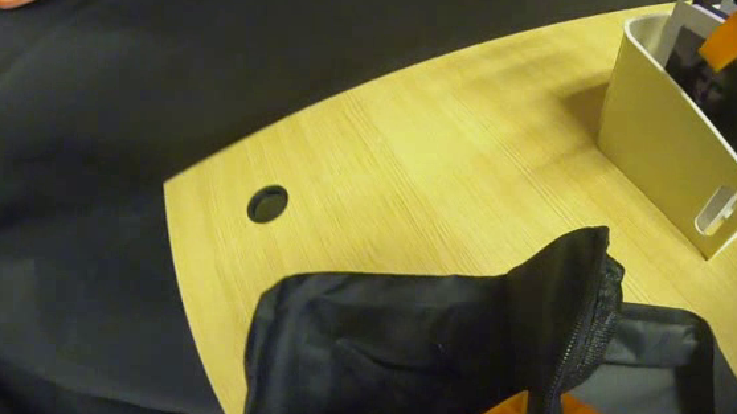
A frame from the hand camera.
Q: Estimate depth: the surface at 384,130. Measure in millimeters.
A: 590 mm.
Q: What's the distance from my viewpoint to the surface at 290,228? Measure in millimeters.
A: Somewhere near 526 mm.
Q: If you measured from the camera, would the surface at 721,357 or the surface at 637,32 be closer?
A: Going with the surface at 721,357.
Q: Camera distance of the surface at 711,257? Measure in millimeters.
A: Looks like 348 mm.
